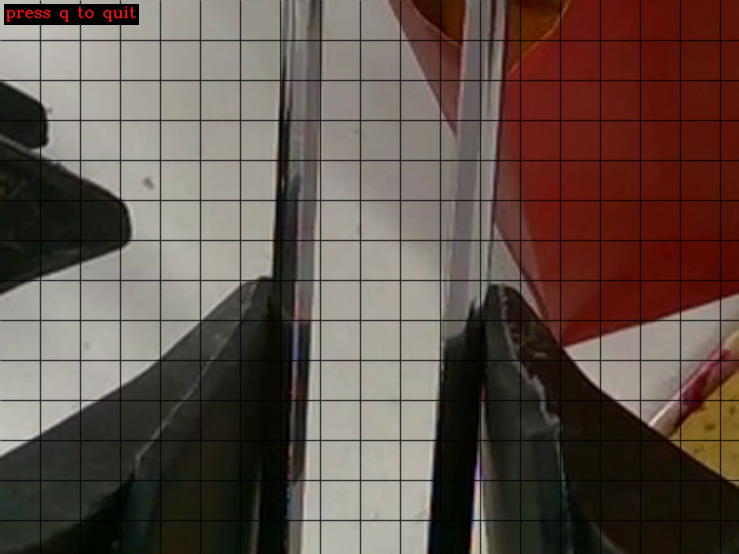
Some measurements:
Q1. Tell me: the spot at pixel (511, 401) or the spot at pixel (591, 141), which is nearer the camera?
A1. The spot at pixel (511, 401)

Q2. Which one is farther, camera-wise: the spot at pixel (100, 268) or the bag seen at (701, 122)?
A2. The spot at pixel (100, 268)

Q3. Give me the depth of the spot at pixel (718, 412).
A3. 41 cm

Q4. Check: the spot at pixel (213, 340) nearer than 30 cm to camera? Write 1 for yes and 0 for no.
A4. 1

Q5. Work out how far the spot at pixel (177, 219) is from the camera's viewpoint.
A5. 51 cm

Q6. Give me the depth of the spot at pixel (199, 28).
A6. 53 cm

